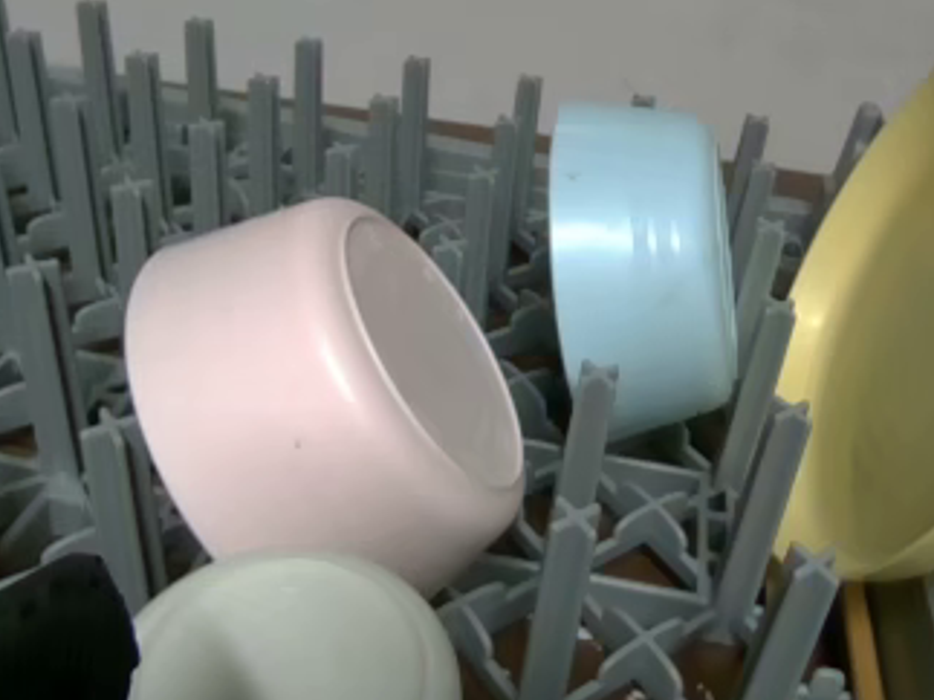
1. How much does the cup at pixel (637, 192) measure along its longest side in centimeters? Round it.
10 cm
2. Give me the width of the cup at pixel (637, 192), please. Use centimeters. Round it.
5 cm
